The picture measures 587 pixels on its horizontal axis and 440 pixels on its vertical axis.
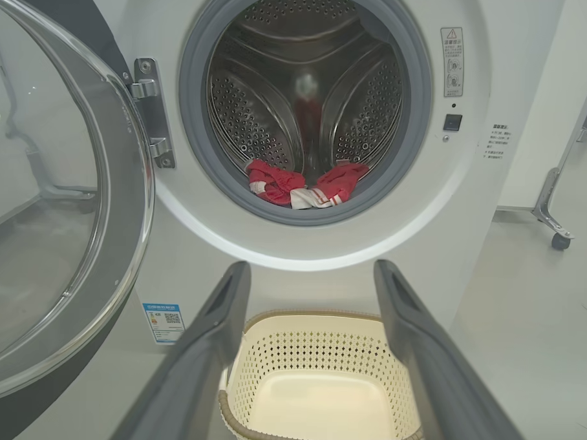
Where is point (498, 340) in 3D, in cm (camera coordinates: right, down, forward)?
(52.4, 30.8, 76.1)

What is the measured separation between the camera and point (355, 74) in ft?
2.359

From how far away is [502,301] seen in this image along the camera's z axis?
0.893 meters

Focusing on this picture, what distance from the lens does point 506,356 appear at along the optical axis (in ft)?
2.357

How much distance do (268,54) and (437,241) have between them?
1.716ft

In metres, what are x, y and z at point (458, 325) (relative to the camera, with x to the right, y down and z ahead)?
(0.423, 0.271, 0.774)

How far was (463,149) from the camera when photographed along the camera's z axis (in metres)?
0.436

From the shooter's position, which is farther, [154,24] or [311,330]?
[311,330]

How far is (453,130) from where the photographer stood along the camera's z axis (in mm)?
431

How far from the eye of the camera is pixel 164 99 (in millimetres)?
432

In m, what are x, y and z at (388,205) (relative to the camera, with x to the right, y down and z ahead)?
(0.150, -0.022, 0.490)

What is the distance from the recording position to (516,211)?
1.188m

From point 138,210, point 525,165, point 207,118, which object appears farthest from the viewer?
point 525,165

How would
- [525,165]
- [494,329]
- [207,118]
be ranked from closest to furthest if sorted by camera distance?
[207,118], [494,329], [525,165]

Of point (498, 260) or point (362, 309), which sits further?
point (498, 260)

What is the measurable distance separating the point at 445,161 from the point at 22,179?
0.484 m

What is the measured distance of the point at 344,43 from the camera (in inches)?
27.00

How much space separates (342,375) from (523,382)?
1.460ft

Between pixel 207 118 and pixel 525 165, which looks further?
pixel 525 165

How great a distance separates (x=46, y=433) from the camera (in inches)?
15.93

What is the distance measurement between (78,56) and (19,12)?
4.9 centimetres

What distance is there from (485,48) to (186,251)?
1.656 feet

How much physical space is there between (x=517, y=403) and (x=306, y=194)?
0.631 m
